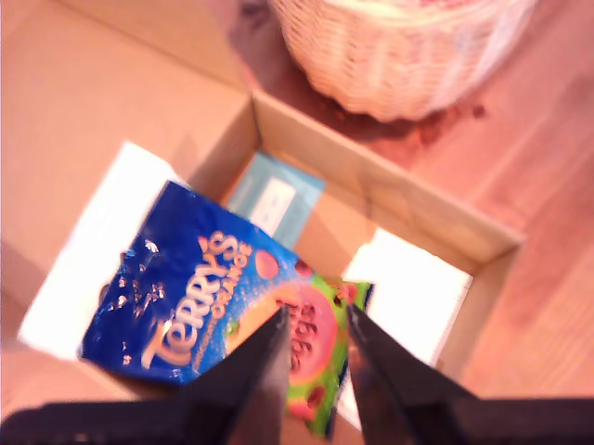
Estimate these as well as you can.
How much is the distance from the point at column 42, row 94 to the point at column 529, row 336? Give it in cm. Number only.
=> 38
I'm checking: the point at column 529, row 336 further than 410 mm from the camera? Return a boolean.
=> false
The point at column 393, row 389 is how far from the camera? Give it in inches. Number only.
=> 3
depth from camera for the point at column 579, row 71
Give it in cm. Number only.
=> 36
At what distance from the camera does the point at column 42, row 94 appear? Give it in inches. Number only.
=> 11
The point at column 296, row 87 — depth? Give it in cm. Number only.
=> 35
